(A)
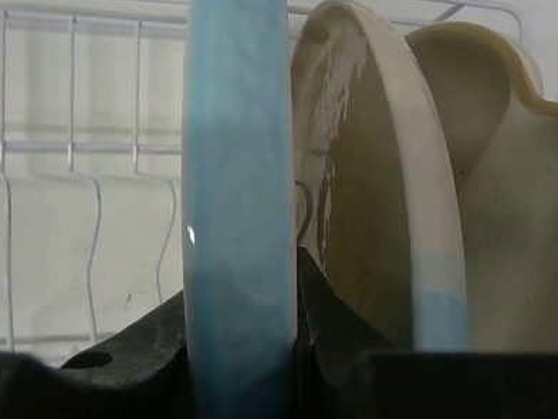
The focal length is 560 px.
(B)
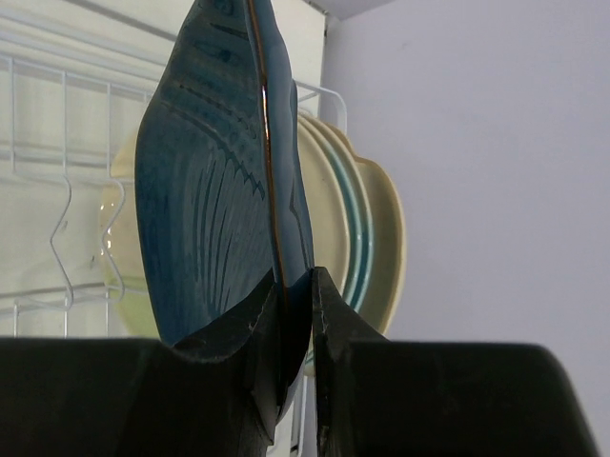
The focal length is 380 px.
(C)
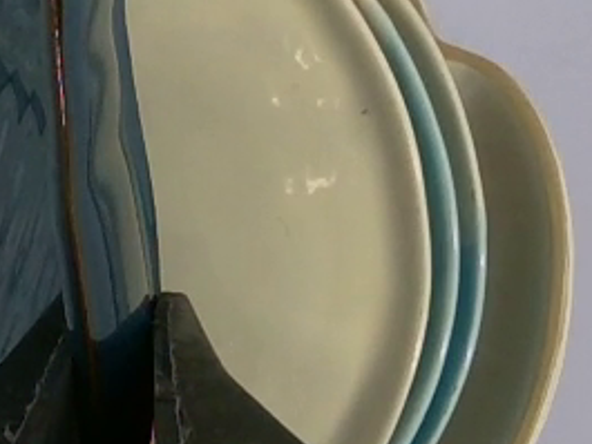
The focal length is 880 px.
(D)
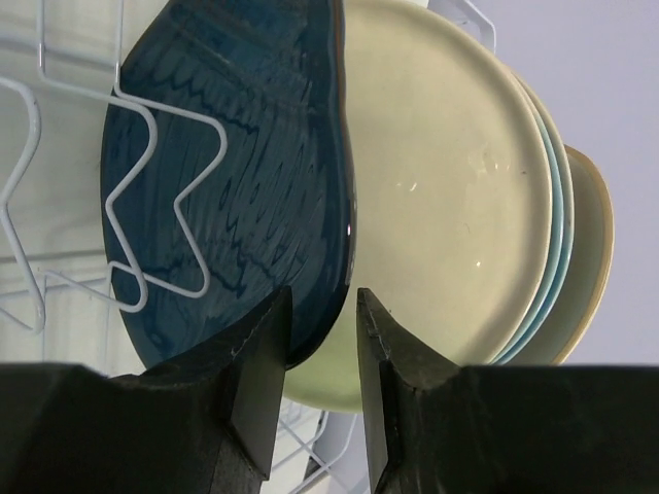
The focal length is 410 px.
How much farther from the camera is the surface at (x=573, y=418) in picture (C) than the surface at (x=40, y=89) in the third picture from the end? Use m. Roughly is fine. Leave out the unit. 0.16
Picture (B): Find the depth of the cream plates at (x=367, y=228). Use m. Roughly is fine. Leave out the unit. 0.24
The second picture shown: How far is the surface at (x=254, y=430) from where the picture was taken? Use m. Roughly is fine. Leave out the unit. 0.08
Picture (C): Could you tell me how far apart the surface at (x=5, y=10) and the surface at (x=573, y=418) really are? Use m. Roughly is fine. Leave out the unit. 0.36
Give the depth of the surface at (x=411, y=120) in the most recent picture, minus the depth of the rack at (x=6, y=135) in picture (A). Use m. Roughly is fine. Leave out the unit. -0.09
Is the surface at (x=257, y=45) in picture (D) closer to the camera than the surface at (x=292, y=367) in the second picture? Nope
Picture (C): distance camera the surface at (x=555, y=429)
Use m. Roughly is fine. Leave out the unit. 0.44
